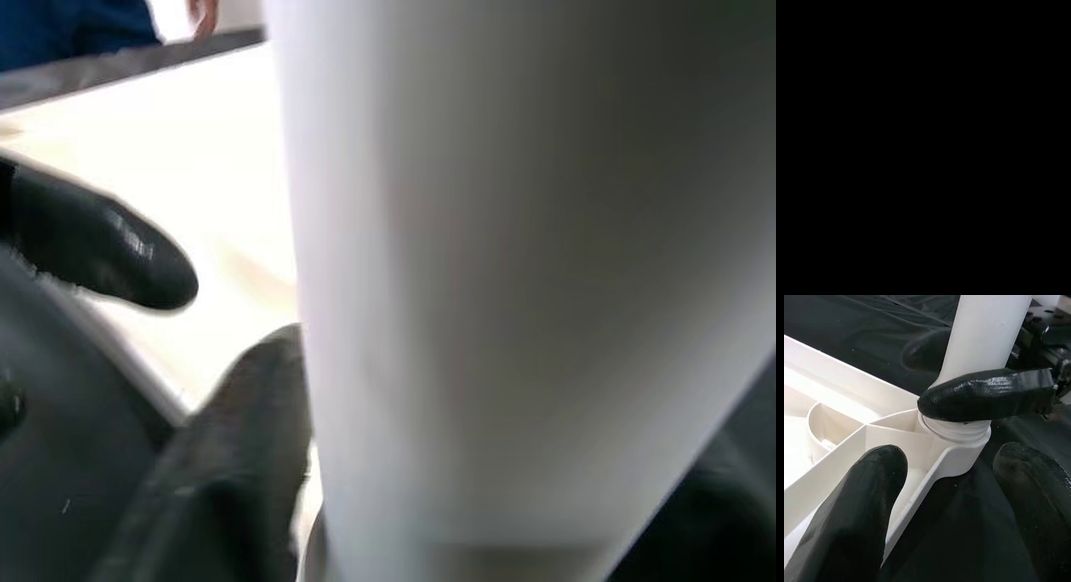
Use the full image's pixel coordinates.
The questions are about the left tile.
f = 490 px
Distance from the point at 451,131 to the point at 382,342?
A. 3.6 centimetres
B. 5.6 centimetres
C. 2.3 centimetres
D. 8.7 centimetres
C. 2.3 centimetres
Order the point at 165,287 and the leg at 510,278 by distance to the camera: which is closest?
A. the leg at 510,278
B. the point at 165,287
A. the leg at 510,278
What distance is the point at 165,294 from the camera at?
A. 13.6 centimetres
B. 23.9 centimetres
A. 13.6 centimetres
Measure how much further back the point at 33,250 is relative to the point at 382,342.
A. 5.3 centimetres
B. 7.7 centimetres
B. 7.7 centimetres
